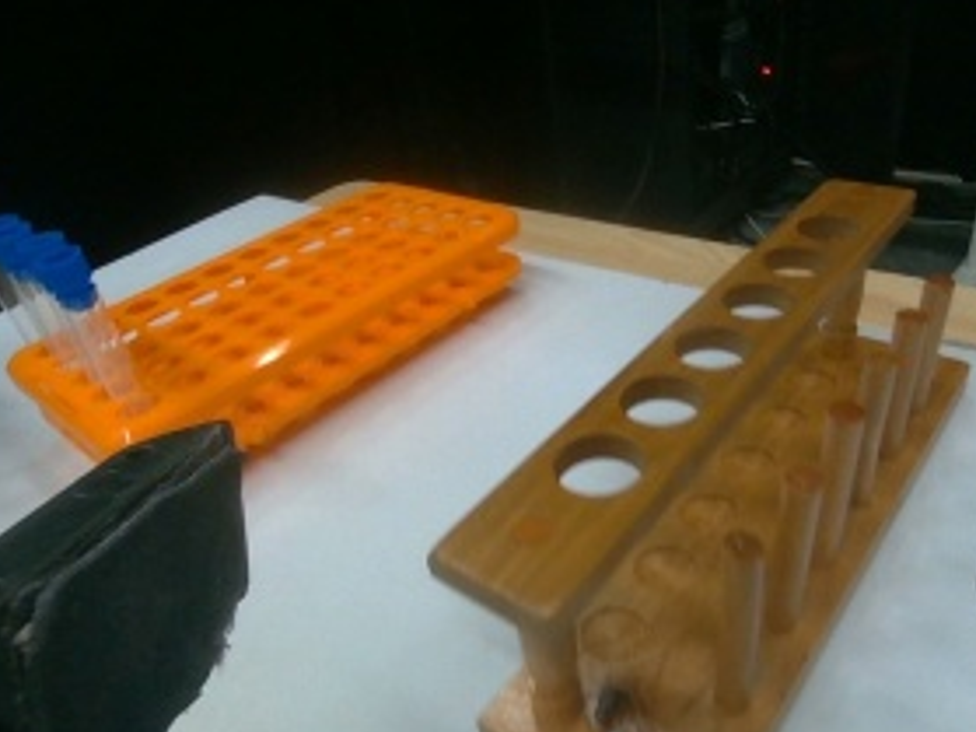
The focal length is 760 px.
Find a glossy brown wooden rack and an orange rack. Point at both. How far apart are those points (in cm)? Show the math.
Glossy brown wooden rack: at (666, 548), depth ≈ 25.6 cm
Orange rack: at (260, 334), depth ≈ 35.1 cm
Gap across the image ≈ 18.9 cm
Depth gap = 35.1 - 25.6 = 9.5 cm
Distance = sqrt(gap across the image^2 + depth gap^2) = sqrt(18.9^2 + 9.5^2) = 21.2 cm
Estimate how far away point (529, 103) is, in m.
1.510
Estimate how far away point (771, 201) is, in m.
2.008
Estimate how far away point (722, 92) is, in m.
1.823
